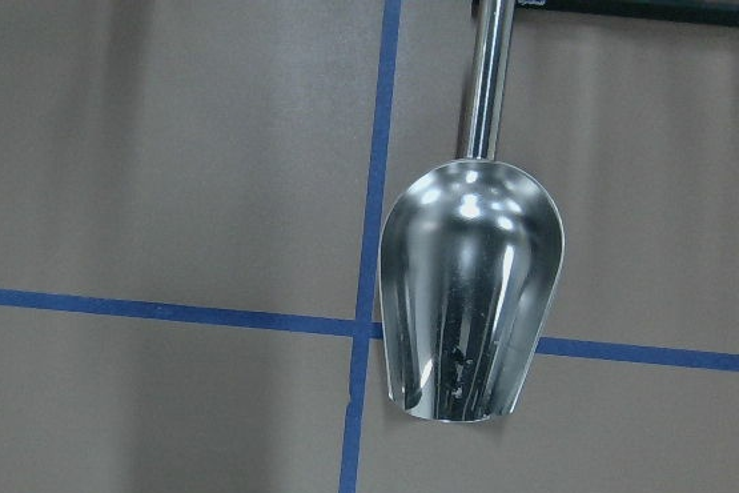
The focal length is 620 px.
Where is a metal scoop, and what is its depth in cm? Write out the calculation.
Pixel: (474, 236)
Edge pixels: (392, 211), (557, 211)
Apparent size = 557 - 392 = 165 px
True size: about 8.5 cm
Depth = focal length * true size / apparent size = 620 * 8.5 / 165 = 31.9 cm
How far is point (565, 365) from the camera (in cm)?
36.1
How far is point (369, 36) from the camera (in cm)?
37.3
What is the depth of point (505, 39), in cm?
31.6
